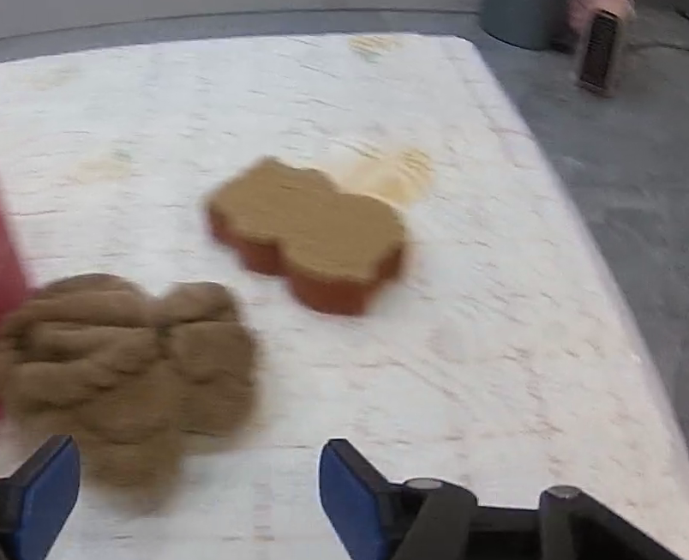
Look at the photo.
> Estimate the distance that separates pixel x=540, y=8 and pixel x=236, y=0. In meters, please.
0.856
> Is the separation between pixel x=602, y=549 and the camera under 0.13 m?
Yes.
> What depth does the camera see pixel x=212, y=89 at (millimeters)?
560
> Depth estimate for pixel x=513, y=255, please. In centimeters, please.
41.4
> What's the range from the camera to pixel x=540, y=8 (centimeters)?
158.5
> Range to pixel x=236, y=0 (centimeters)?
172.0
